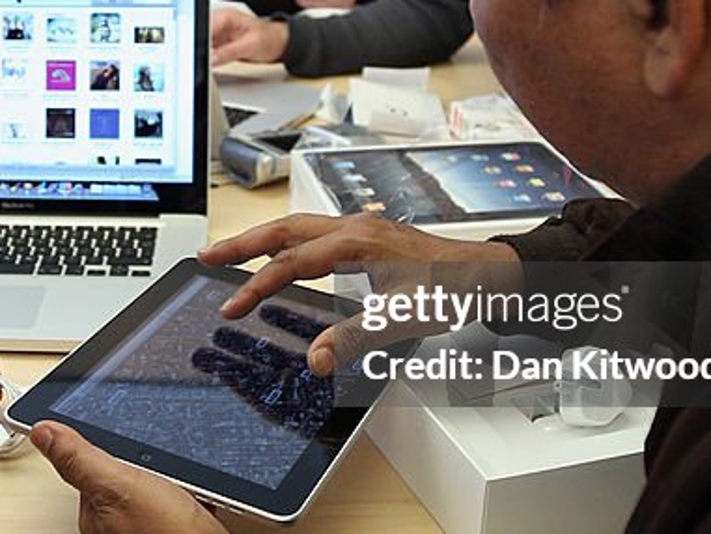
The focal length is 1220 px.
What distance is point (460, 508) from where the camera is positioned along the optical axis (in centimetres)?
95

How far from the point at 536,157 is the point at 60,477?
0.75 metres

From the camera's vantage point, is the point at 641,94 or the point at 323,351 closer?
the point at 641,94

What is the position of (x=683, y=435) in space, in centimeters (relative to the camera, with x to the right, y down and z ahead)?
(16, 8, 67)

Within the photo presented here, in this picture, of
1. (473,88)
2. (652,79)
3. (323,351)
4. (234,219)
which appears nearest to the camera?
(652,79)

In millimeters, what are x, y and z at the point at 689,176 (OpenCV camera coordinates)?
(176, -51, 695)

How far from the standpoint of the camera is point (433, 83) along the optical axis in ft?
7.02

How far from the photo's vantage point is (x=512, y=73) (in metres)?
0.73

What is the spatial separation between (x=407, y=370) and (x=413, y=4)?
1.28 m

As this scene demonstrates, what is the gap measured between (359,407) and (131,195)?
52cm

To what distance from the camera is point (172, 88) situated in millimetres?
1398

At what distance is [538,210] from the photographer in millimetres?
1360

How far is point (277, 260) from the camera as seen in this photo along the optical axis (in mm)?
1077

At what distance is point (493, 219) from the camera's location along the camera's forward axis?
133 centimetres

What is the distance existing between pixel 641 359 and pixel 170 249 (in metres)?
0.59

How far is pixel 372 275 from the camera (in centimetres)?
112

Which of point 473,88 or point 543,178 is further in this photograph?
point 473,88

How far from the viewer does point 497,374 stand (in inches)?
39.5

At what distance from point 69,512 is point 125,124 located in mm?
553

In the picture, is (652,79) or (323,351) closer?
(652,79)

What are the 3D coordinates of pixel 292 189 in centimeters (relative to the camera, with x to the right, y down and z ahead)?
(-8, -10, 155)

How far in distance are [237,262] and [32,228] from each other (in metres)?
0.38

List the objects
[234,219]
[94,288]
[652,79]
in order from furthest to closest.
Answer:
[234,219] > [94,288] > [652,79]
